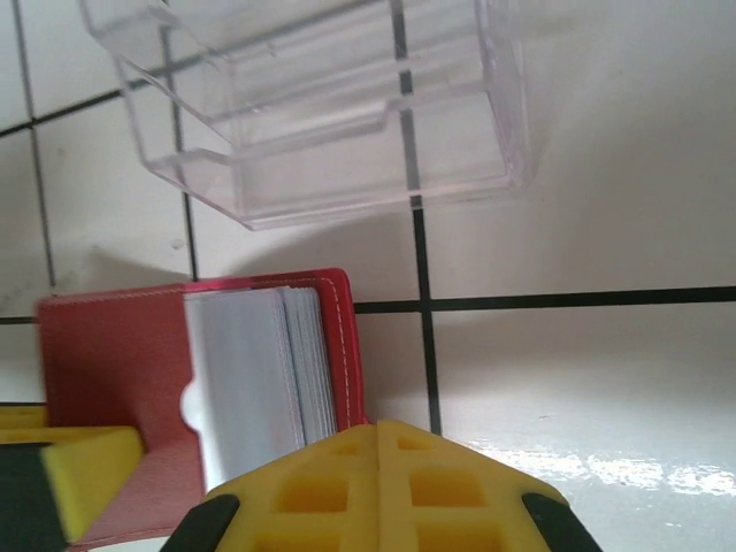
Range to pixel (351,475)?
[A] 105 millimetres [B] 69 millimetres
B
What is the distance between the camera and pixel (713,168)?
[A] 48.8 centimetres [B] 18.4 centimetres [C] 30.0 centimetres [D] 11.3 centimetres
D
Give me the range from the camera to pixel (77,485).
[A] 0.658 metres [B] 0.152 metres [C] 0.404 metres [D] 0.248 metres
B
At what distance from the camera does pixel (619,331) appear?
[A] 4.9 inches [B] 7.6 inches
A
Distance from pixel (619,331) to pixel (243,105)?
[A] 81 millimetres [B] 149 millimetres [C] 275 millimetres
B
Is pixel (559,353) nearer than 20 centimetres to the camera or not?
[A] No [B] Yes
B
